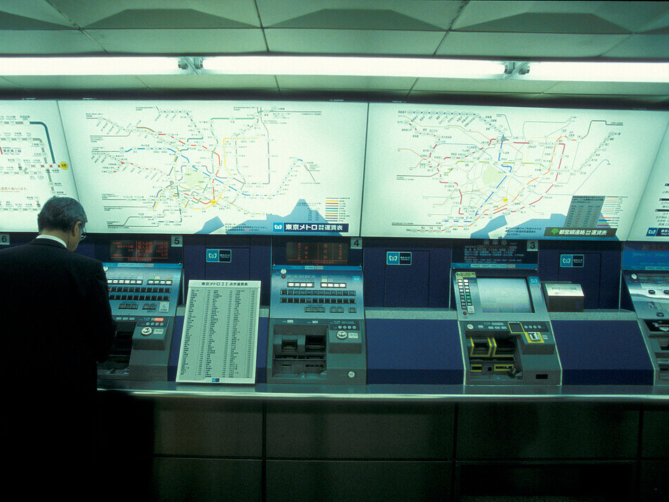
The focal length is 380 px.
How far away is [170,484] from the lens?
2263mm

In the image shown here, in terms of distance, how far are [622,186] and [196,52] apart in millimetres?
3042

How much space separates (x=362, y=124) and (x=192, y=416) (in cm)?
216

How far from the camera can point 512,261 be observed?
9.74 ft

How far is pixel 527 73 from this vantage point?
2.31 m

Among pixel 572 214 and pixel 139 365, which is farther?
pixel 572 214

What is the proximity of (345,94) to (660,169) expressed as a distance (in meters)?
2.37

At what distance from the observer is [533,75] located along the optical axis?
90.6 inches

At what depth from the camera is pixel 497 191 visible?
2824 millimetres

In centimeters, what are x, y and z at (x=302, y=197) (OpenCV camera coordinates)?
(-23, -39, 274)

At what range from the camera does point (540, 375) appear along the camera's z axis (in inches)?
102

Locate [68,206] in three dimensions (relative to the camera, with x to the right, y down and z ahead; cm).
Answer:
(-141, -23, 195)

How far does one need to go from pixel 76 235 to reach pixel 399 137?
209 centimetres

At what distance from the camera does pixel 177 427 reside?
2.25 meters

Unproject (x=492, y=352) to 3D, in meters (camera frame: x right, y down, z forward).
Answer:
(1.07, 0.69, 2.65)

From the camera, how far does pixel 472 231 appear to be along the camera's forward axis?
2885 millimetres

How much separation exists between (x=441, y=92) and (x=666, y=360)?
2468mm

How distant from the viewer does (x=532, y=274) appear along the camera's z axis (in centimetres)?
296

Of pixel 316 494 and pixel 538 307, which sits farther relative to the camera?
pixel 538 307

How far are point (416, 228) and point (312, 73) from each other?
131 centimetres
